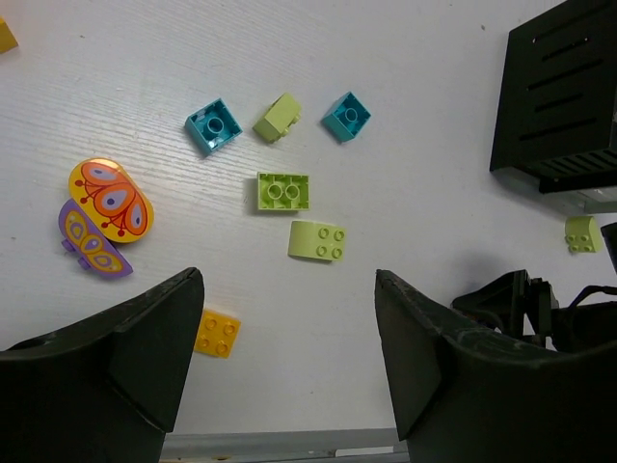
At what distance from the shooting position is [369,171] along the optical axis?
0.389 m

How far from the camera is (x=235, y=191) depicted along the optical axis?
0.330 metres

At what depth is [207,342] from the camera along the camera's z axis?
0.983ft

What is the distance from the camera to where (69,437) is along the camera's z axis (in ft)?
0.225

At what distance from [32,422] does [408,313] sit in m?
0.082

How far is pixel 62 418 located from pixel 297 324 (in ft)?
0.972

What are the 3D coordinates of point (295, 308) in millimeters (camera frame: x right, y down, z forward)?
(-5, 68, 353)

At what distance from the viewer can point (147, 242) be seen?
0.981 ft

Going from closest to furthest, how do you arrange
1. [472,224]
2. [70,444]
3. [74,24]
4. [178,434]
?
1. [70,444]
2. [74,24]
3. [178,434]
4. [472,224]

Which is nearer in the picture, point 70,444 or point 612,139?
point 70,444

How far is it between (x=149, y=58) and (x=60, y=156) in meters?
0.104

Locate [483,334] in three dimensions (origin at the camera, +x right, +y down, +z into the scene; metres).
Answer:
(0.041, 0.022, 0.084)

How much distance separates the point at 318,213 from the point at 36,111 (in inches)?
9.36

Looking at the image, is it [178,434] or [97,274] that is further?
[178,434]

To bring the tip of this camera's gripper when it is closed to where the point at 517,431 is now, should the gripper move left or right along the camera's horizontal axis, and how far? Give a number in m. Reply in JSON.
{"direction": "right", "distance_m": 0.037}

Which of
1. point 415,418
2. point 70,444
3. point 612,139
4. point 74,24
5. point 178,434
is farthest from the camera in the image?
point 612,139

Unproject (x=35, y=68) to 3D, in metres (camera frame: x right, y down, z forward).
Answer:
(-0.191, -0.119, 0.268)

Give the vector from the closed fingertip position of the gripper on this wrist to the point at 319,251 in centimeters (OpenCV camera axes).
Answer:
(2.2, -0.2, 19.0)

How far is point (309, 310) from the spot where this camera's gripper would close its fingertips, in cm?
21.7

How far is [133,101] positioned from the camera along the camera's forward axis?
0.295m

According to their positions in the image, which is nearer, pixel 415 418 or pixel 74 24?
pixel 415 418

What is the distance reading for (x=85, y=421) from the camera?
0.070 m

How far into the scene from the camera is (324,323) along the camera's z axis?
1.201 feet

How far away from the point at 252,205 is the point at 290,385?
169 mm

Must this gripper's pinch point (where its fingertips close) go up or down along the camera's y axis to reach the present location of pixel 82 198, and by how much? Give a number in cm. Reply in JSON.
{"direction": "up", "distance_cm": 4.2}

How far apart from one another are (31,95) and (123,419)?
27.6 centimetres

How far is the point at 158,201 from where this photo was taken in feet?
0.994
